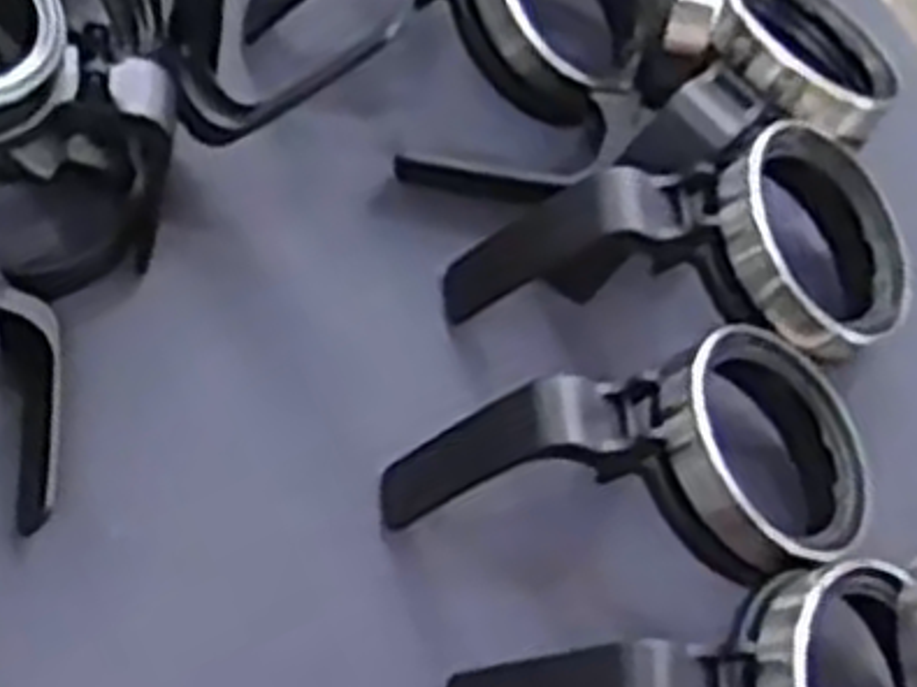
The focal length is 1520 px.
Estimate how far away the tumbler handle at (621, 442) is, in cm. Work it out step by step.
Opposite edges: (383, 525), (839, 396)
Real size ≈ 13.7 cm
Size in pixels = √((839 - 383)² + (525 - 396)²) = 474 px
Distance from the camera = focal length × real size / size in pixels = 1520 × 13.7 / 474 = 43.9 cm
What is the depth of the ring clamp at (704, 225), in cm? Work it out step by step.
Opposite edges: (448, 268), (905, 314)
Real size ≈ 14.4 cm
Size in pixels = √((905 - 448)² + (314 - 268)²) = 459 px
Distance from the camera = focal length × real size / size in pixels = 1520 × 14.4 / 459 = 47.7 cm
